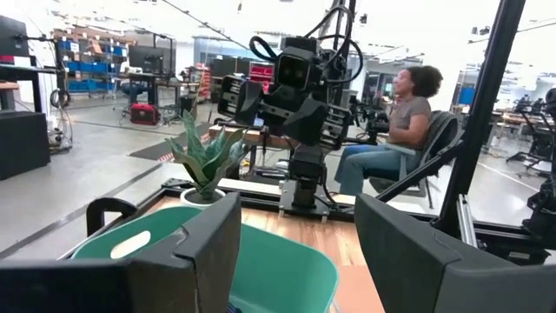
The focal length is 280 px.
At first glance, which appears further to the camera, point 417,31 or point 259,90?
point 417,31

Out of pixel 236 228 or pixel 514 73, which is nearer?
pixel 236 228

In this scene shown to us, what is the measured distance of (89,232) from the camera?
1.946 feet

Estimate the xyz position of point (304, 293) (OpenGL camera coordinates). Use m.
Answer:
(0.032, -0.176, -0.365)

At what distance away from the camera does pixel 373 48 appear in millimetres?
4586

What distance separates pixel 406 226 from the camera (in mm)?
78

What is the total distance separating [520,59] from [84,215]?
18.865 feet

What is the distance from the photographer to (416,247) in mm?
69

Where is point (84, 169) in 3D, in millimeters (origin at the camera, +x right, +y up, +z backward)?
(-2115, -113, -3018)

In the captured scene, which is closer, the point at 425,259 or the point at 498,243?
the point at 425,259

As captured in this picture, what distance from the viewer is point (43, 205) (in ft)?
7.30

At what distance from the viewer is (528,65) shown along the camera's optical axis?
410.8 cm

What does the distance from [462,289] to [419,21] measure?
5347 mm

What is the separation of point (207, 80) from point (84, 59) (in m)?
2.09

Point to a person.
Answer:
(400, 130)

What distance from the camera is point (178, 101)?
205.44 inches

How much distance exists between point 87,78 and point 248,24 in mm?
2994

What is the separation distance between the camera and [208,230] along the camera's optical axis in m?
0.07
